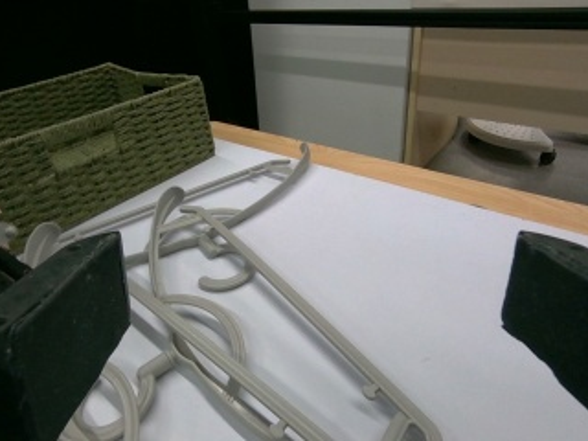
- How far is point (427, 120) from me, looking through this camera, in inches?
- approx. 65.7 in
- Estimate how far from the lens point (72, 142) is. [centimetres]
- approx. 44.3 cm
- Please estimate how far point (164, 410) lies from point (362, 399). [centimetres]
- approx. 13.4 cm
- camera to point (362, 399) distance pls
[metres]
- approx. 0.267 m
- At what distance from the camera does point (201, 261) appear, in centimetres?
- approx. 40.1 cm
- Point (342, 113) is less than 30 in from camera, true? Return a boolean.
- false
